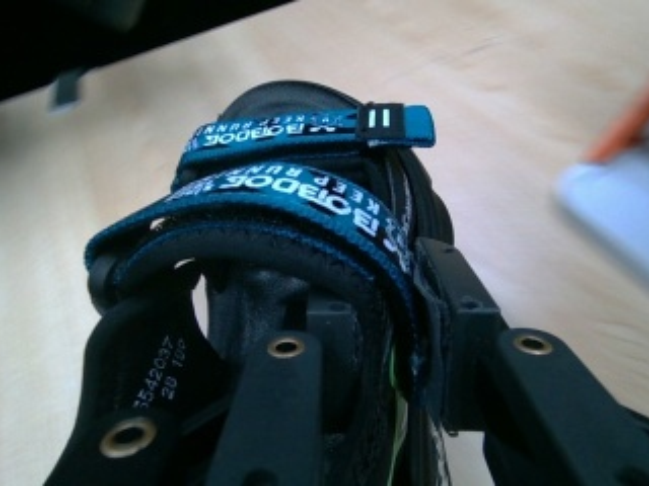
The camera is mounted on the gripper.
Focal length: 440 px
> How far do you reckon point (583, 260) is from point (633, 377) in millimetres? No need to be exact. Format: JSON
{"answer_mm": 59}
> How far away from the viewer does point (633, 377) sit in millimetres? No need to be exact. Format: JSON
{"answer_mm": 176}
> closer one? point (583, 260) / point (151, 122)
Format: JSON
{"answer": "point (583, 260)"}
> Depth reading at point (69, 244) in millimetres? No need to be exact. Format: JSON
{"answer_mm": 259}
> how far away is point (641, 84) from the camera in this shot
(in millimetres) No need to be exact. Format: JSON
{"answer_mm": 284}
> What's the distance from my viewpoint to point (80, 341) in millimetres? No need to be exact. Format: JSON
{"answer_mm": 220}
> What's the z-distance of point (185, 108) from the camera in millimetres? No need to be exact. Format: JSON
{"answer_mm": 323}
